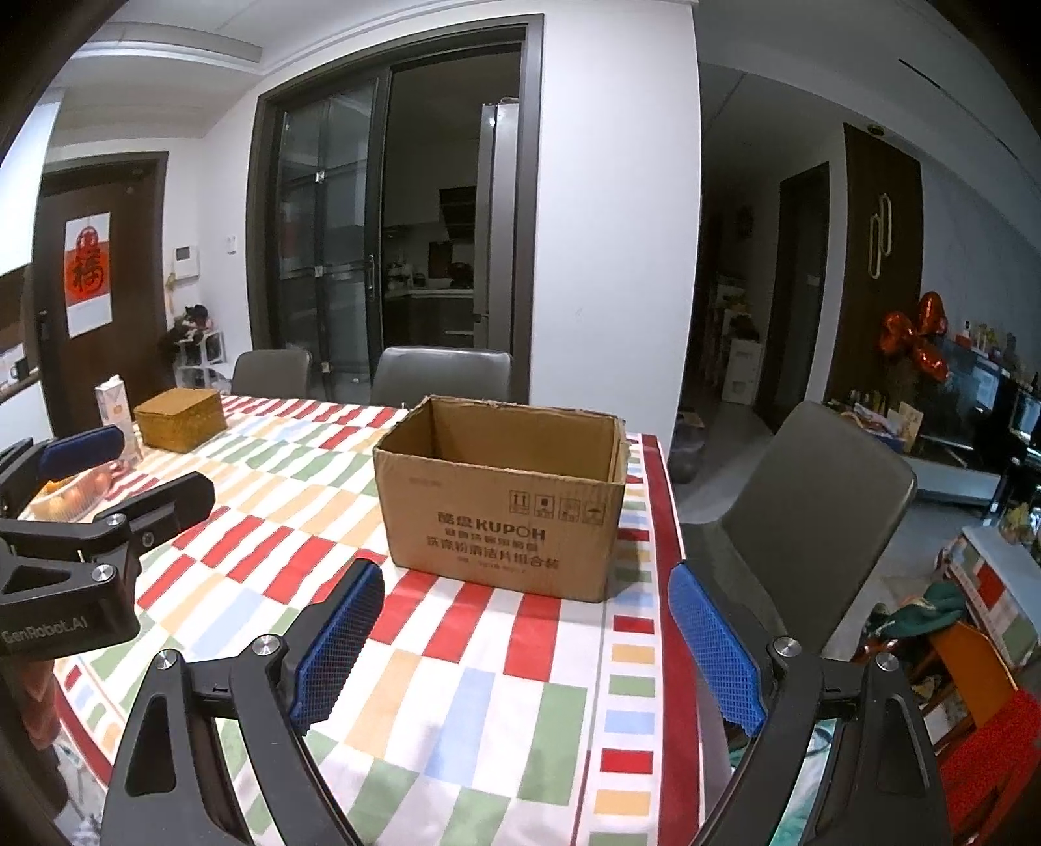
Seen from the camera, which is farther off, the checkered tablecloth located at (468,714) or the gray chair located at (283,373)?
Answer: the gray chair
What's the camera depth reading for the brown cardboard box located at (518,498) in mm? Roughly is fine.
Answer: approximately 338 millimetres
